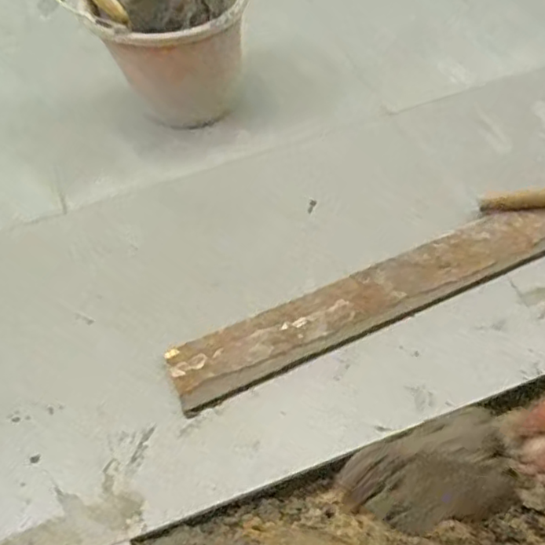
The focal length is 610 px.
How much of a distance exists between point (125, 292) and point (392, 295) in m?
0.40

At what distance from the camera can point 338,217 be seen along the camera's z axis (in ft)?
3.30

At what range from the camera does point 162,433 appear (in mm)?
786

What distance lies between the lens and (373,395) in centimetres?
77.1

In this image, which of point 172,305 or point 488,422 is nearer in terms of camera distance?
point 488,422

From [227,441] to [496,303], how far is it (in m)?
0.42

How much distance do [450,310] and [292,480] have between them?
0.32 m

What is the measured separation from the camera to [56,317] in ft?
3.05

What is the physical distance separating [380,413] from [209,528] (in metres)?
0.25

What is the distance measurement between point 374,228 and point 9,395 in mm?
587

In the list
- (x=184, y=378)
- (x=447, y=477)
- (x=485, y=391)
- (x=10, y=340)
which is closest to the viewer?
(x=447, y=477)

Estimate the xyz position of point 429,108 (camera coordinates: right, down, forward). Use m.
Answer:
(0.284, -0.288, 1.111)

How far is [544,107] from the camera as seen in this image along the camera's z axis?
105.9cm

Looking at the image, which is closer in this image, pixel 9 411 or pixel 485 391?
pixel 485 391

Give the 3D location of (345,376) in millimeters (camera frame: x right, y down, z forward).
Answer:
(99, 140, 797)

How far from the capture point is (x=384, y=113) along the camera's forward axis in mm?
1150

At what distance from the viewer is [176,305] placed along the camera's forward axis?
0.98 meters

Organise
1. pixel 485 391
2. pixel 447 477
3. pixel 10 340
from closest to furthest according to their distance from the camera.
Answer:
1. pixel 447 477
2. pixel 485 391
3. pixel 10 340

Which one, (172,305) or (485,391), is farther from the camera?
(172,305)

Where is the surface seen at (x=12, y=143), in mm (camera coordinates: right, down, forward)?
(-490, -238, 1306)

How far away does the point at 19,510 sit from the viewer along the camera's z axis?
29.38 inches

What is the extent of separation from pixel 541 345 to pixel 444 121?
0.50 m

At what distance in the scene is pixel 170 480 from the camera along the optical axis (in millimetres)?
743
